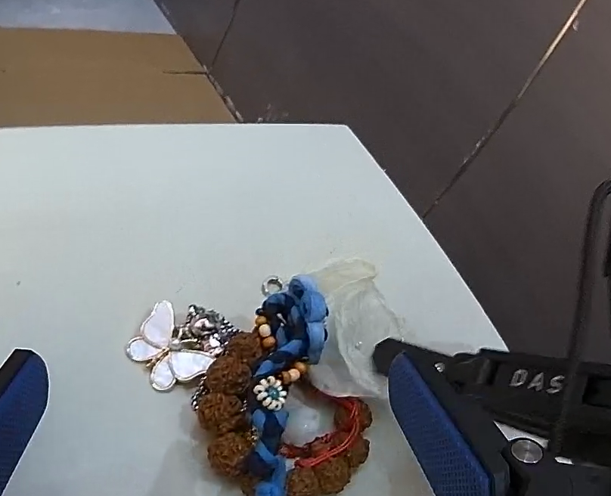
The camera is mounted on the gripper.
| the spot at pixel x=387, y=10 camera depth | 750 mm. |
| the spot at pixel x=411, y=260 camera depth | 329 mm. |
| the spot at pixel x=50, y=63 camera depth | 971 mm. |
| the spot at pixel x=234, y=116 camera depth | 1146 mm. |
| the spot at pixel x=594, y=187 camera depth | 542 mm. |
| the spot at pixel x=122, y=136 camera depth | 276 mm. |
